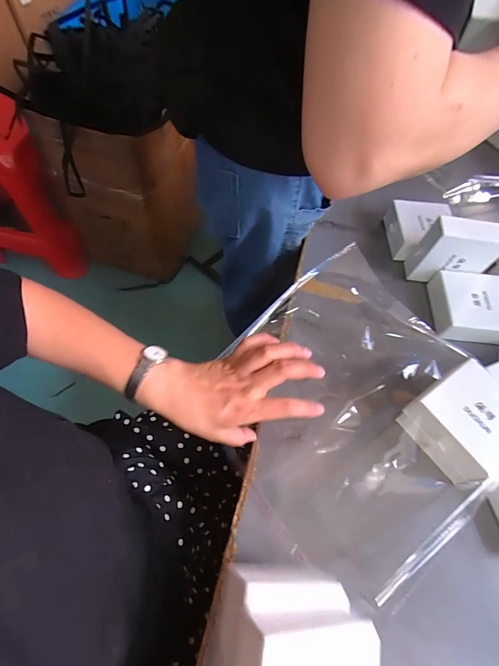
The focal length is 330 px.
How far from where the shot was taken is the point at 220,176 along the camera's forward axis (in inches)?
18.69

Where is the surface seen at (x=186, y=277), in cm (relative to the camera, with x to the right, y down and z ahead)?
(-26.8, -23.0, 138.6)

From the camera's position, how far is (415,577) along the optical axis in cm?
35.4

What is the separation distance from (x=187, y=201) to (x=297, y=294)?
0.77 m

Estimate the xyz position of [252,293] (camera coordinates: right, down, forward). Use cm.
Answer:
(0.5, -8.0, 68.7)

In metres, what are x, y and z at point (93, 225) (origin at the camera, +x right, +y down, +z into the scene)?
(-0.568, -0.385, 1.186)

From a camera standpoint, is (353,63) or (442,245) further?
(442,245)

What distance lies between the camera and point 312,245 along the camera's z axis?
531 mm

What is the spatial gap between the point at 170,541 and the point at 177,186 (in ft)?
3.14

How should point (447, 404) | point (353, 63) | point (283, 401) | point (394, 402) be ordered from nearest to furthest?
point (353, 63)
point (283, 401)
point (447, 404)
point (394, 402)

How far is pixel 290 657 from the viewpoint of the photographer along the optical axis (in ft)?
0.65

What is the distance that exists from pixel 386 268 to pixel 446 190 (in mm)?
251

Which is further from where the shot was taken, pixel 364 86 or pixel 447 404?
pixel 447 404

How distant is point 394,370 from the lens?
43.5 cm

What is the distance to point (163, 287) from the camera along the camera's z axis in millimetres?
1377

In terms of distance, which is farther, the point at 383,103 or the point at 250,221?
the point at 250,221

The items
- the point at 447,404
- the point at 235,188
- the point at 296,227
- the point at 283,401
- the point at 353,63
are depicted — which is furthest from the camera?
the point at 296,227

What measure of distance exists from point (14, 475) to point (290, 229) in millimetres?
453

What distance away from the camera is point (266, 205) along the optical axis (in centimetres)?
45.5

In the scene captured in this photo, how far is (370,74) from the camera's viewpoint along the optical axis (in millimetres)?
191

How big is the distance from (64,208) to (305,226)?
38.25 inches

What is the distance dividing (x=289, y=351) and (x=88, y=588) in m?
0.23

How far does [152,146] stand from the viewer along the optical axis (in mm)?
919
